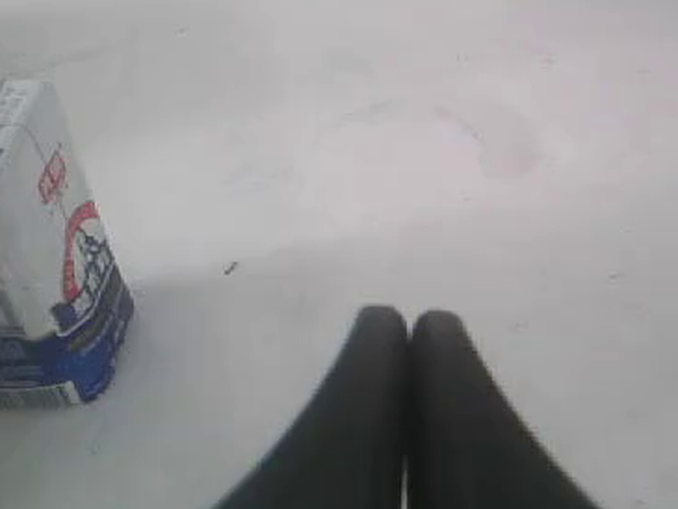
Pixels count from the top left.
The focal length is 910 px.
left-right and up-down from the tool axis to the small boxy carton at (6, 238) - left: 114mm, then down: 49mm
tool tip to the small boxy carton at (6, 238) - 185mm
